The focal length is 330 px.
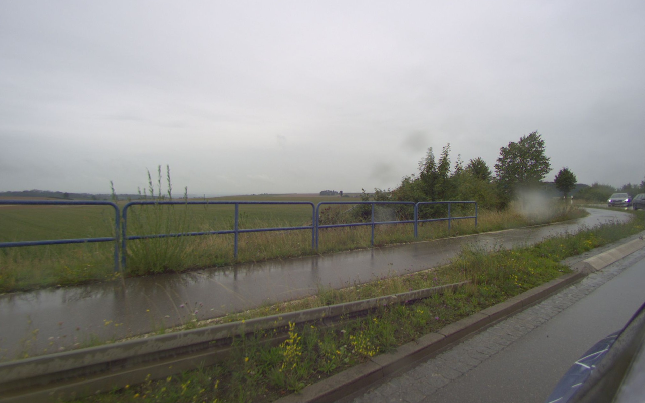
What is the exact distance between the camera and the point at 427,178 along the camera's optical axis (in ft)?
54.6

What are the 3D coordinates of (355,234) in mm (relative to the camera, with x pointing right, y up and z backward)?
(1099, -1029, -9672)

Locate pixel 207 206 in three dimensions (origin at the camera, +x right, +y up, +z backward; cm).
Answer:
(-195, -15, -589)

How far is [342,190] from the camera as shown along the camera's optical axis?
131ft

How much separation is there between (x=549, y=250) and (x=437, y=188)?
7745 millimetres

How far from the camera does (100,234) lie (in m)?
5.30

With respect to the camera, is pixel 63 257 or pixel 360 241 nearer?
pixel 63 257

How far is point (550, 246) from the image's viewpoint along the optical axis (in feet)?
27.6

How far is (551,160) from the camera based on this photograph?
2605 centimetres

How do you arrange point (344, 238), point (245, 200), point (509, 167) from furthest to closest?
point (509, 167) → point (344, 238) → point (245, 200)

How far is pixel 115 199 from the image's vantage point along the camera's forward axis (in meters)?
5.39

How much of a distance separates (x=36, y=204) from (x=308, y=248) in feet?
16.3

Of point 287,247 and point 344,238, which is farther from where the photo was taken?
point 344,238

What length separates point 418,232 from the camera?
10.7 m

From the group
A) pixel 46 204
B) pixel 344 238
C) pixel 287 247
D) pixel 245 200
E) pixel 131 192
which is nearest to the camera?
pixel 46 204

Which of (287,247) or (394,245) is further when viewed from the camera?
(394,245)

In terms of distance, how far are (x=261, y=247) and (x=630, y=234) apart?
13.3 meters

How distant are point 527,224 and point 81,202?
17.0 meters

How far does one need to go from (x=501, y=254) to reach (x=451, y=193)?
9.80 m

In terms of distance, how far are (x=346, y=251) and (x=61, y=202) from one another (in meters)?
5.90

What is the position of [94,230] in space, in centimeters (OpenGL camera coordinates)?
(-354, -50, -527)

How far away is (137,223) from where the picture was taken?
552 centimetres

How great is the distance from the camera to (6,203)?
14.9ft
